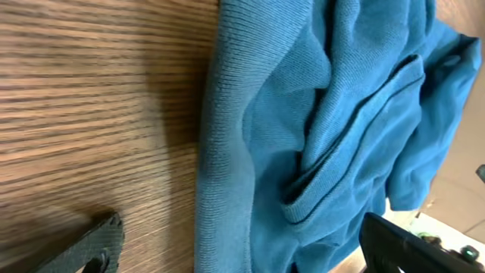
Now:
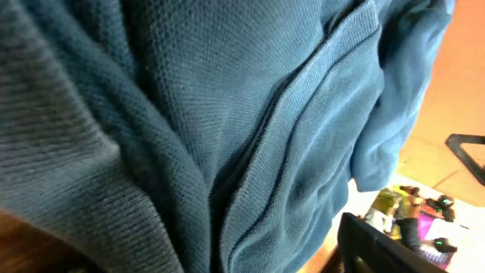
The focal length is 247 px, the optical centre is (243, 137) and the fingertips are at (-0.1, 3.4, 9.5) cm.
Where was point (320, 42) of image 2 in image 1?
[386, 81]
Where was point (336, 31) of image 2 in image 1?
[396, 75]
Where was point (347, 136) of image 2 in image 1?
[394, 149]
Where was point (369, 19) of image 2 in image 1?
[417, 69]
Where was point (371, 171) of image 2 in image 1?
[404, 193]
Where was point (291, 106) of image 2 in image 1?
[365, 117]
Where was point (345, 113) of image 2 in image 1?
[395, 131]
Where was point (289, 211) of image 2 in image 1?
[355, 185]
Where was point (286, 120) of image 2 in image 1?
[361, 124]
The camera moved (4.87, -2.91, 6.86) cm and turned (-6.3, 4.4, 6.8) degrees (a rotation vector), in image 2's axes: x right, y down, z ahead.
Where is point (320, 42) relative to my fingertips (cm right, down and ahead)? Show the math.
In image 1: (386, 81)
Lens distortion: small
Corrected for the turn = (386, 81) rotated by (6.3, -4.4, -6.8) degrees = (357, 39)
Disparity in x = 357 - 320 = 37 px
Pixels from centre = 357 - 243 = 114 px
Depth = (focal length × move right - pixels from centre × move ahead) / disparity = (247 × 4.87 - 114 × 6.86) / 37 = (1202.89 - 782.04) / 37 = 420.85 / 37 = 11.4 cm
Right of the camera = (x - centre x) × depth / focal length = (320 - 243) × 11.4 / 247 = 3.6 cm
Down from the camera = (y - centre y) × depth / focal length = (42 - 137) × 11.4 / 247 = -4.4 cm
Offset = (right, down, depth) - fingertips = (3.6, -4.4, 11.4) - (-0.1, 3.4, 9.5) = (3.7, -7.8, 1.9) cm
Between the fingers? no
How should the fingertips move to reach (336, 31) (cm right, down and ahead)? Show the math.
In image 1: (396, 75)
Lens distortion: small
Corrected for the turn = (396, 75) rotated by (6.3, -4.4, -6.8) degrees = (366, 32)
Disparity in x = 366 - 336 = 30 px
Pixels from centre = 366 - 243 = 123 px
Depth = (focal length × move right - pixels from centre × move ahead) / disparity = (247 × 4.87 - 123 × 6.86) / 30 = (1202.89 - 843.78) / 30 = 359.11 / 30 = 12.0 cm
Right of the camera = (x - centre x) × depth / focal length = (336 - 243) × 12.0 / 247 = 4.5 cm
Down from the camera = (y - centre y) × depth / focal length = (31 - 137) × 12.0 / 247 = -5.1 cm
Offset = (right, down, depth) - fingertips = (4.5, -5.1, 12.0) - (-0.1, 3.4, 9.5) = (4.6, -8.5, 2.5) cm
Between the fingers? no
